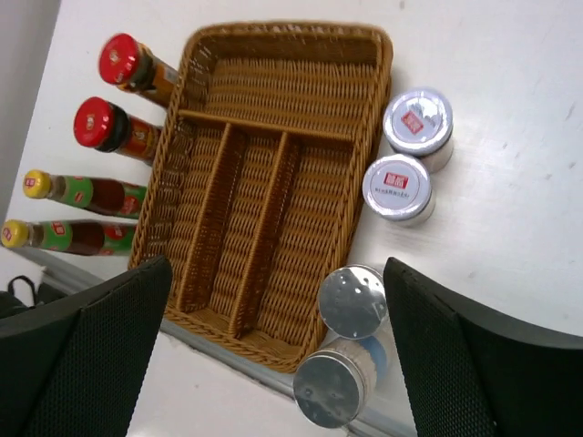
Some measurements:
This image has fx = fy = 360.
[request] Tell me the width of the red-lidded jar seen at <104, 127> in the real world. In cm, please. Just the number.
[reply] 5.6
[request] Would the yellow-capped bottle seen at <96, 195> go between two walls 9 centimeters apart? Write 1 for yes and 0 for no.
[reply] 1
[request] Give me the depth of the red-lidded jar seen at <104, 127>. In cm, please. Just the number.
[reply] 44.2
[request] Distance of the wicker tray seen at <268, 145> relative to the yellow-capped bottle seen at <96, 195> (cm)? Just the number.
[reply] 23.2
